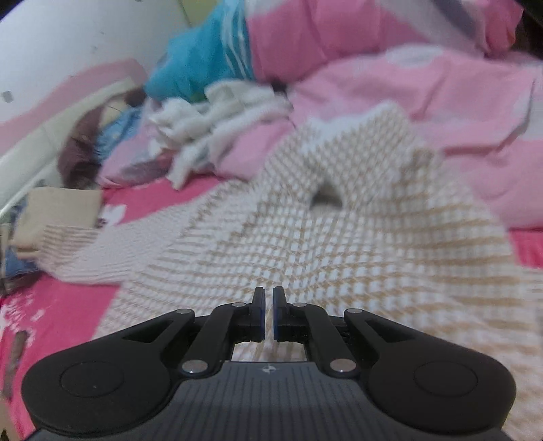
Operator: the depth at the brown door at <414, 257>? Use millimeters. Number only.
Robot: brown door not found
